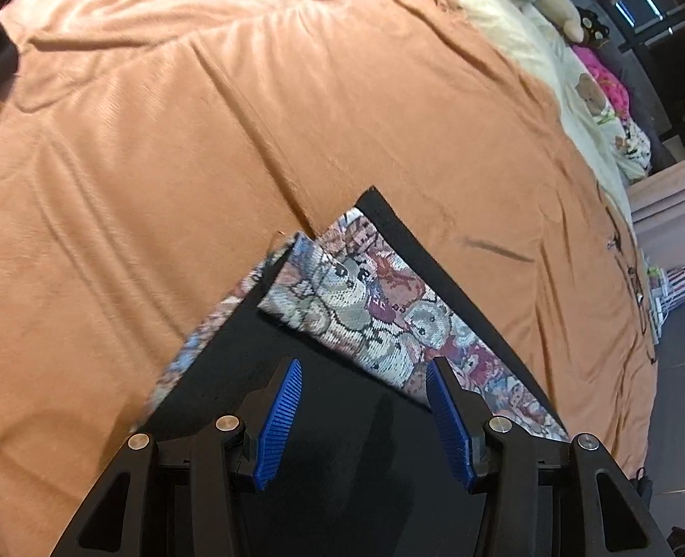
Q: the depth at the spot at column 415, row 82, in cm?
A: around 27.3 cm
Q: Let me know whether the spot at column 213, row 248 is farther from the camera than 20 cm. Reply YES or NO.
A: NO
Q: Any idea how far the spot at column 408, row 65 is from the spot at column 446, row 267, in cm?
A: around 23.3 cm
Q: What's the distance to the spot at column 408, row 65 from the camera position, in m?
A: around 0.279 m
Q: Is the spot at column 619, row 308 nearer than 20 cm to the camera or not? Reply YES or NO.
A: NO
